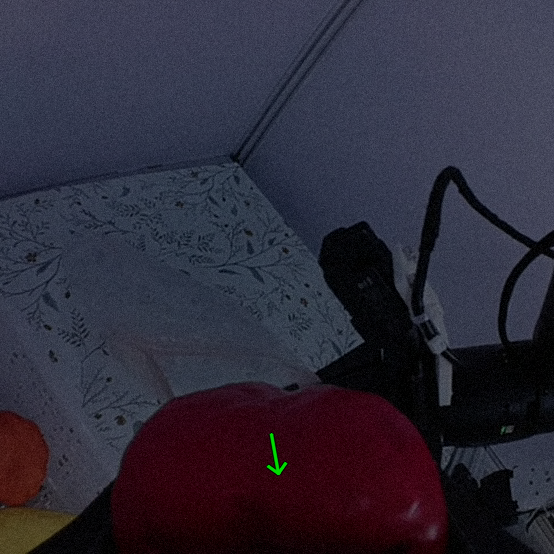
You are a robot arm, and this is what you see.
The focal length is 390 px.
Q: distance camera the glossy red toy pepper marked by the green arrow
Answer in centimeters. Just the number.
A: 5.9
